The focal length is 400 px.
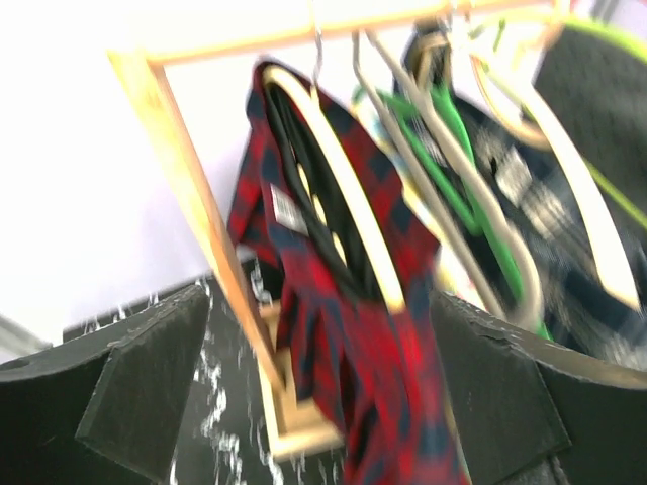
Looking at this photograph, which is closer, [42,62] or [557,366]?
[557,366]

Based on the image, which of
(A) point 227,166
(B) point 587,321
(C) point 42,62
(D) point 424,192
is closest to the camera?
(B) point 587,321

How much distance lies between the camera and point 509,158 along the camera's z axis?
0.350 metres

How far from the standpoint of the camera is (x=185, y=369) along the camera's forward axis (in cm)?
12.2

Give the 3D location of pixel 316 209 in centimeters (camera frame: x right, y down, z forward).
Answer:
(-0.7, -3.2, 34.7)

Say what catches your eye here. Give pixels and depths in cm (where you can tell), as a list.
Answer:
- cream hanger (344,192)
- red plaid skirt (374,344): 26.0 cm
- small white tag (288,210): 34.1 cm

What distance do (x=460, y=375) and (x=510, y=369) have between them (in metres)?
0.032

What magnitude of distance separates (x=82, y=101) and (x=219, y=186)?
23.2 cm

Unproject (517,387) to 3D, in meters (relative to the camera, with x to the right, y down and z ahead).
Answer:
(0.041, 0.030, 0.083)

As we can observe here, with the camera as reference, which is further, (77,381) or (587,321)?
(587,321)

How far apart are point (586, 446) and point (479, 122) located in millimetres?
350

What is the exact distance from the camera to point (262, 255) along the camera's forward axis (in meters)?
0.714

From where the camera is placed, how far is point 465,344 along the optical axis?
11.3 centimetres

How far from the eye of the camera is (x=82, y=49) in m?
0.441

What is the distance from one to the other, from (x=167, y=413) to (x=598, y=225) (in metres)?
0.259

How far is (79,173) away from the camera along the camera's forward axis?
1.780 feet

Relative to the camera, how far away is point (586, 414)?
0.203 ft

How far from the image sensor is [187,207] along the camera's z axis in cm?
28.0
